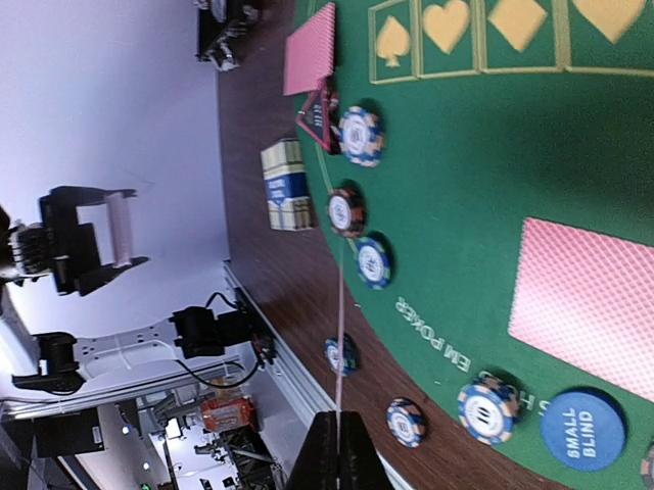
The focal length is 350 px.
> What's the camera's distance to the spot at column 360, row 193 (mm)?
258 millimeters
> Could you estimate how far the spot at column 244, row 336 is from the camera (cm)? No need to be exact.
60 centimeters
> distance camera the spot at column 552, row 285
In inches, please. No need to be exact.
5 inches
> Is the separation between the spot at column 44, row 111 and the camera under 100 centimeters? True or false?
true
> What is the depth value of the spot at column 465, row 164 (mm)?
169 millimeters
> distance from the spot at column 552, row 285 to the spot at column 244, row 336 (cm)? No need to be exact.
56 centimeters
